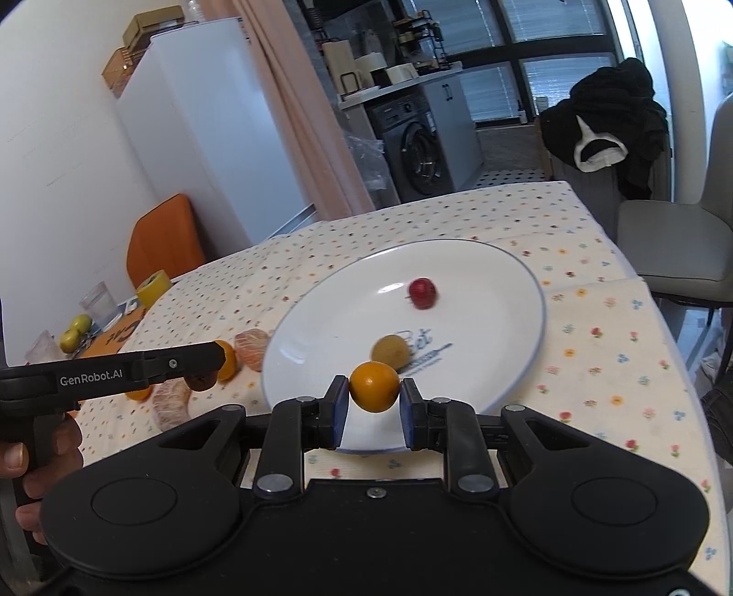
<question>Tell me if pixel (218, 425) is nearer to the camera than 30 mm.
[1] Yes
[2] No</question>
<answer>[2] No</answer>
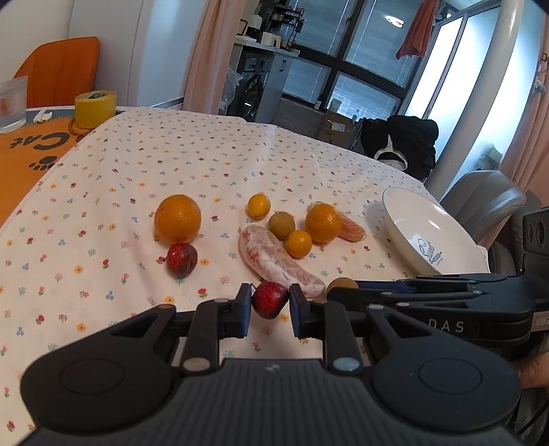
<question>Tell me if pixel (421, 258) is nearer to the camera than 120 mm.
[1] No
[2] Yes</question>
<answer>[1] No</answer>
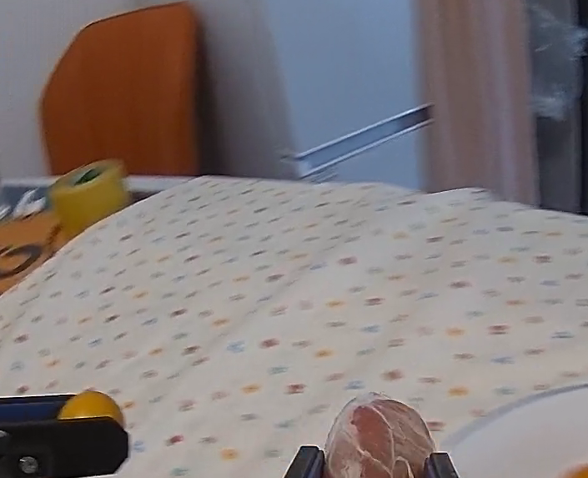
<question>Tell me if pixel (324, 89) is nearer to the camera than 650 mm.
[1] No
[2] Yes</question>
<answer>[1] No</answer>
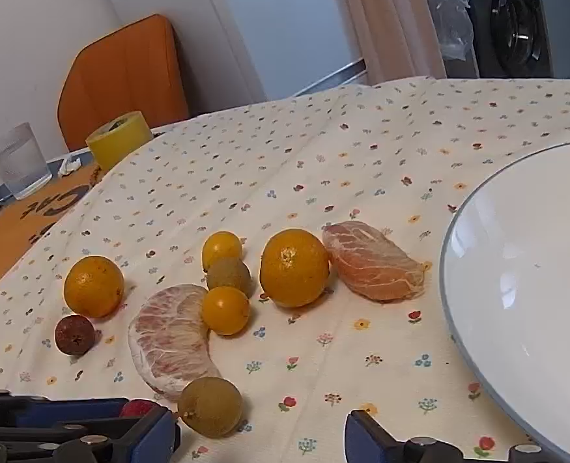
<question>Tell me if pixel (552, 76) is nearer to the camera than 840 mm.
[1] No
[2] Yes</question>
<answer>[1] No</answer>
